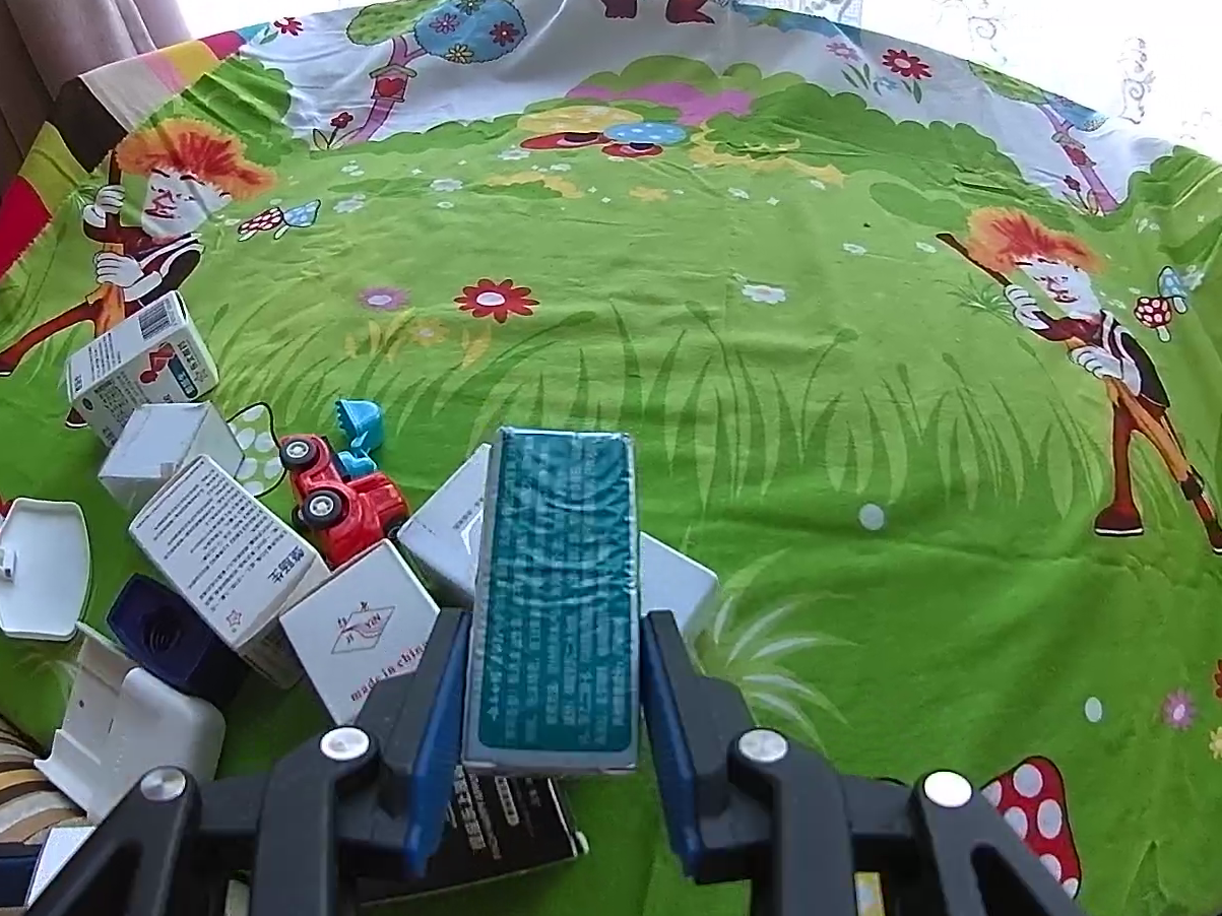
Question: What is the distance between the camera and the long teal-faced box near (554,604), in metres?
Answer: The depth is 0.112 metres.

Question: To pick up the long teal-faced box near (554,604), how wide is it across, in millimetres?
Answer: Maybe 31 millimetres.

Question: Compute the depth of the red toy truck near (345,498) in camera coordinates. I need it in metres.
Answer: Its depth is about 0.189 metres.

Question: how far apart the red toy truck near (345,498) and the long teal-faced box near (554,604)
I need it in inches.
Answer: Estimated: 4.0 inches.

